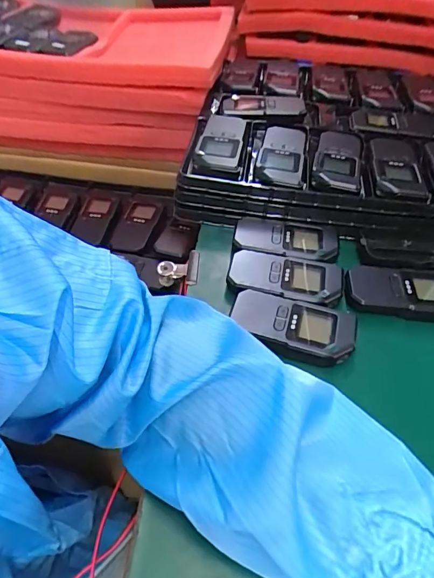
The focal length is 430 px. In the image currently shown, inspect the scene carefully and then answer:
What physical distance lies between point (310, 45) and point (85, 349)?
64.6 cm

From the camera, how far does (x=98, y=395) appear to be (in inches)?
11.69

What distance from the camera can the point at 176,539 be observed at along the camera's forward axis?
294mm

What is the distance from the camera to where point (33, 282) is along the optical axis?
244 millimetres

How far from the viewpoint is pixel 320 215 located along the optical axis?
1.592 ft

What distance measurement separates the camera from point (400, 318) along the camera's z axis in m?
0.429

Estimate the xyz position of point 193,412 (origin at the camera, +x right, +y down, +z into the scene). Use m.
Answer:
(-0.017, 0.088, 0.303)

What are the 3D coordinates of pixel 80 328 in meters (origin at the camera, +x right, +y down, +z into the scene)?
(-0.091, 0.026, 0.285)

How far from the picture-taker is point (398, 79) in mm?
677

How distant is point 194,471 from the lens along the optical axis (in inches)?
11.56

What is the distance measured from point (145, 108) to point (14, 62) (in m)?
0.200

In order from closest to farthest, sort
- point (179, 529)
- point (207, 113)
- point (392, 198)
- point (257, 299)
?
1. point (179, 529)
2. point (257, 299)
3. point (392, 198)
4. point (207, 113)

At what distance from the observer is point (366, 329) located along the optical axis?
431mm

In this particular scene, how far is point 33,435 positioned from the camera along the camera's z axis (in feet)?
1.107

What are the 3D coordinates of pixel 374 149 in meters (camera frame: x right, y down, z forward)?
(0.198, -0.175, 0.533)

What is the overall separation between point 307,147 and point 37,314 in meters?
0.423

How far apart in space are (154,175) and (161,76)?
0.139 metres

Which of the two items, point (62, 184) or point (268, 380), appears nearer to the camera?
point (268, 380)

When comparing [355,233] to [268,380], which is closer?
[268,380]

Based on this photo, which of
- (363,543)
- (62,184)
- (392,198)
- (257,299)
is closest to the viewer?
(363,543)

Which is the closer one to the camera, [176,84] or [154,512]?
[154,512]

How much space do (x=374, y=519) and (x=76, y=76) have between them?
2.055ft

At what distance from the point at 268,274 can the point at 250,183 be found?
118 millimetres
